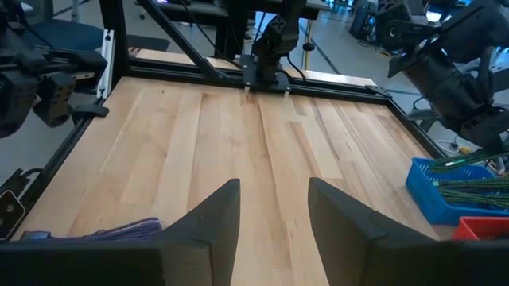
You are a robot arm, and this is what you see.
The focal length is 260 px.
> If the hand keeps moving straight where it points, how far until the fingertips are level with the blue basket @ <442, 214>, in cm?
24.1cm.
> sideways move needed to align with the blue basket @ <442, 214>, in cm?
Right by 28.5cm.
